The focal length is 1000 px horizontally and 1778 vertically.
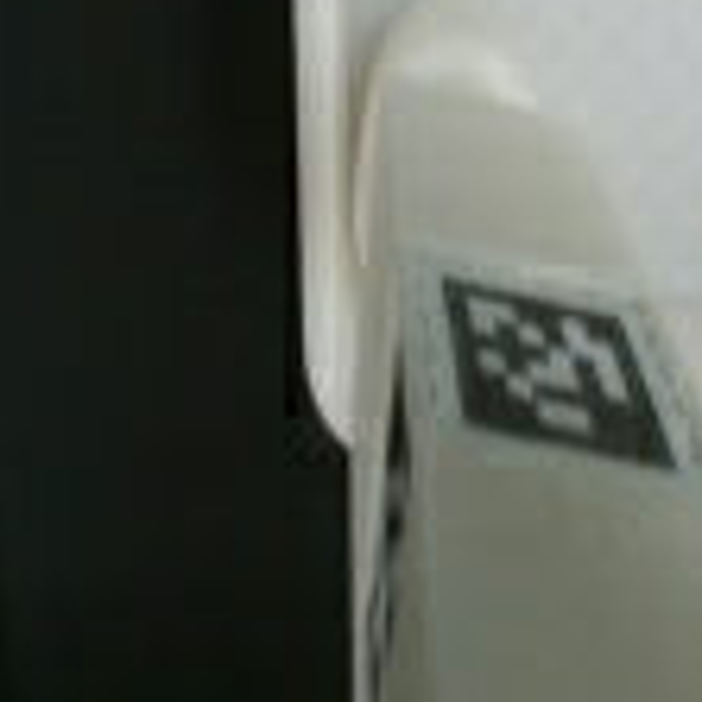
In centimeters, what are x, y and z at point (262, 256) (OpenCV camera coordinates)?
(-1.7, -1.0, 19.6)

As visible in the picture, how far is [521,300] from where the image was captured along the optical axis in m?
0.104

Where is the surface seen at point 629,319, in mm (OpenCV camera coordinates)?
(30, -2, 106)

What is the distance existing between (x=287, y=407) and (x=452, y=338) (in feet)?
0.361

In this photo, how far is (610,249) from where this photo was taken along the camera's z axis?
0.384 feet

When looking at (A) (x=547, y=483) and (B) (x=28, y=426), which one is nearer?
(A) (x=547, y=483)

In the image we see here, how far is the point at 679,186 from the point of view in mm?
187

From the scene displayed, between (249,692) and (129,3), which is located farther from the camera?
(249,692)

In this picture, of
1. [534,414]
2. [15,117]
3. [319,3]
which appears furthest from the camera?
[15,117]

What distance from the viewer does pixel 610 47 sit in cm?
18.2

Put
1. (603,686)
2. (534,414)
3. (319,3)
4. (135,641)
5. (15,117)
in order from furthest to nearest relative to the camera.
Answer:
(135,641) → (15,117) → (319,3) → (534,414) → (603,686)

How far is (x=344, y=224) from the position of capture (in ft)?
0.555

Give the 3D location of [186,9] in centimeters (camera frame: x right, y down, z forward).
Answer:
(-3.0, -3.5, 18.7)

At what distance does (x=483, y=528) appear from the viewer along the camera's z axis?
0.075m

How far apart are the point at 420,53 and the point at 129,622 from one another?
95 millimetres

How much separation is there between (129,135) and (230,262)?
0.023 m

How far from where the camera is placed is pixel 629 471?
8.6cm

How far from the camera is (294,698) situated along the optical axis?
0.217m

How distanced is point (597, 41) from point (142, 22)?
84 mm

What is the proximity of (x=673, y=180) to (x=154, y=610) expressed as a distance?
117mm

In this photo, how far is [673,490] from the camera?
8.6 cm

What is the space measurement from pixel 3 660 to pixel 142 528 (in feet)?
0.114

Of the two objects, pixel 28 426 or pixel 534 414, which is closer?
pixel 534 414
